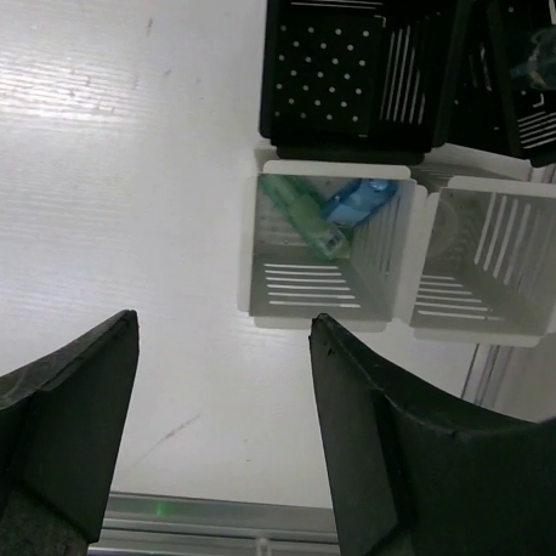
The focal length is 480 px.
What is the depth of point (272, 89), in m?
0.207
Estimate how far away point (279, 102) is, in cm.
30.9
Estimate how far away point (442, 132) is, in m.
0.213
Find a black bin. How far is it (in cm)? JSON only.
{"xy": [364, 49], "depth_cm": 29.9}
